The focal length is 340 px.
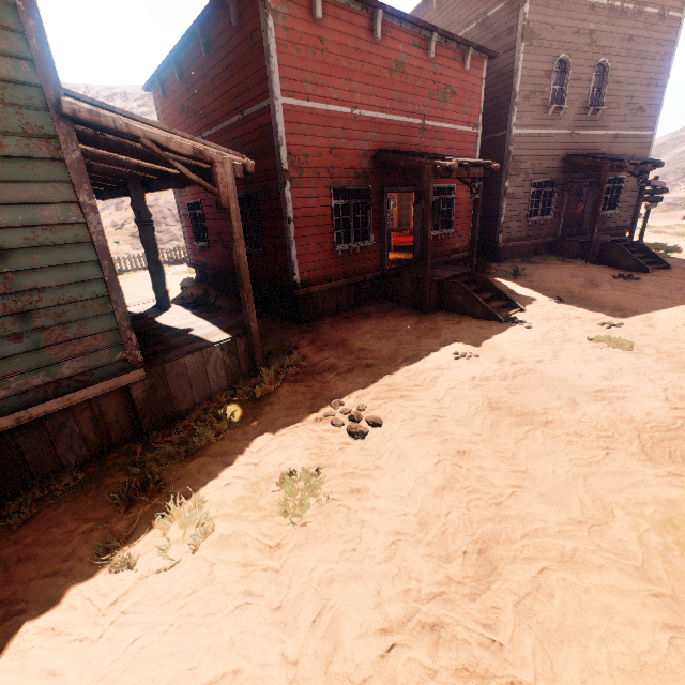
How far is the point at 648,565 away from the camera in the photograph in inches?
113

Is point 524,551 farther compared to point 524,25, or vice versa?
point 524,25

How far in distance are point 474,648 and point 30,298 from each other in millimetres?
5216

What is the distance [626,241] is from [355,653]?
17125mm

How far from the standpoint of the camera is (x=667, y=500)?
3389mm

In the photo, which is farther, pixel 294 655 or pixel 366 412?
pixel 366 412

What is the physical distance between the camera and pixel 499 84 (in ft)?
41.6

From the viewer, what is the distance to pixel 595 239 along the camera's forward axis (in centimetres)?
1389

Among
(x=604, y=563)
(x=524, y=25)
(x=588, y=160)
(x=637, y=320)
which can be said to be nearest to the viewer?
(x=604, y=563)

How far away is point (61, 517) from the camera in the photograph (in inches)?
146

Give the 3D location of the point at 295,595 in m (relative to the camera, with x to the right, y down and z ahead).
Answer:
(-0.38, 2.09, 2.83)

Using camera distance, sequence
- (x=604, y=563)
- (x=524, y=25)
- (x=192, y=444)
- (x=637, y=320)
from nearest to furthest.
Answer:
(x=604, y=563) < (x=192, y=444) < (x=637, y=320) < (x=524, y=25)

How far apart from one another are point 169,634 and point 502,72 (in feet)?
56.2

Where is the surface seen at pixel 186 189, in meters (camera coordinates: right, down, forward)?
(-5.57, -5.46, 12.26)

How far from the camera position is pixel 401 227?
15.3 m

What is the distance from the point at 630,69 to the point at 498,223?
7.82 metres

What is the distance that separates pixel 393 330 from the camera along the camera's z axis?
325 inches

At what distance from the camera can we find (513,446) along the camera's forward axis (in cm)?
420

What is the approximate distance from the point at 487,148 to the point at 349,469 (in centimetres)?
1455

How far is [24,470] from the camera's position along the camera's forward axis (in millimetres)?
4047

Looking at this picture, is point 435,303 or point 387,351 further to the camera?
point 435,303

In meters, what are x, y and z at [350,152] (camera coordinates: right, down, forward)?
(0.20, -4.77, 8.59)

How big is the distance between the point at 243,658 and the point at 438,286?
867cm
